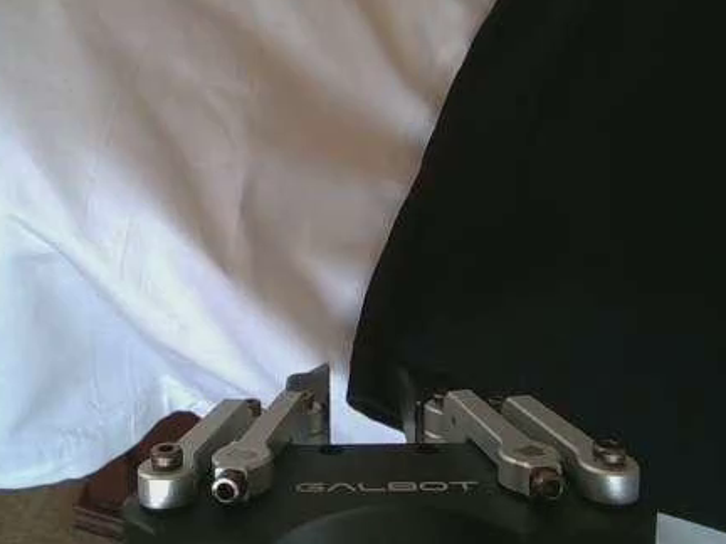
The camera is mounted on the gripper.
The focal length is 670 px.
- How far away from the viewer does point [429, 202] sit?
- Depth: 25.3 centimeters.
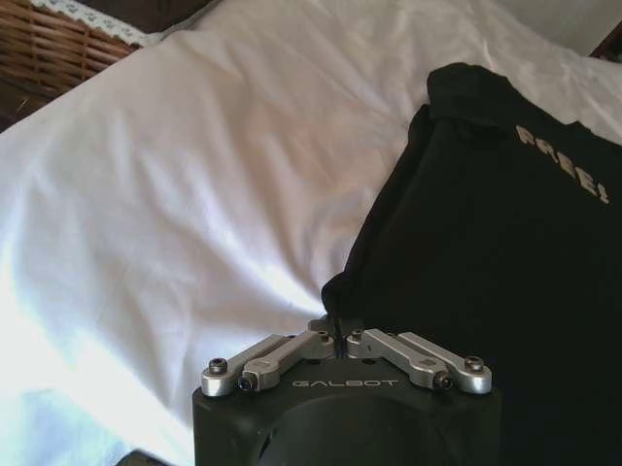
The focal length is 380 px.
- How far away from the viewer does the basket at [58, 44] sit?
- Depth: 36.4 centimeters.
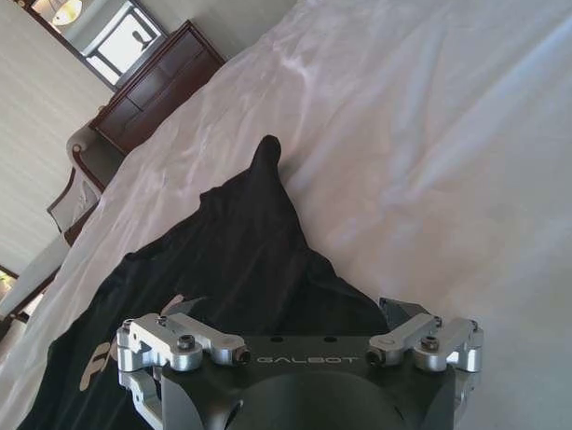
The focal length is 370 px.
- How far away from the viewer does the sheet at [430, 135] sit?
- Depth: 29.4 centimeters.
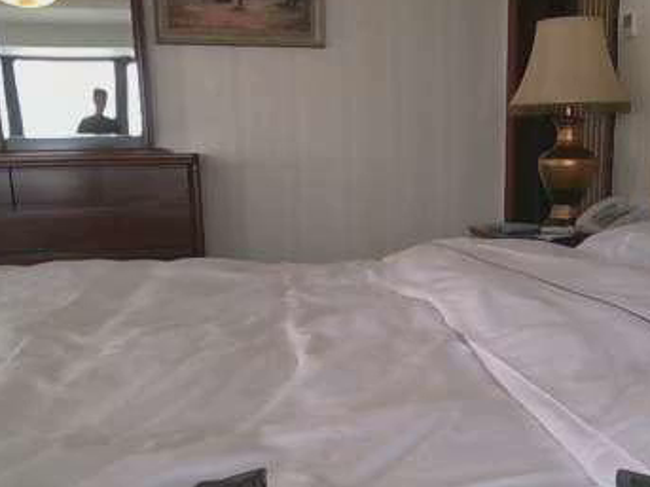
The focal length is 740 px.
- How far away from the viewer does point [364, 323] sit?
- Depth: 108.6 centimeters.
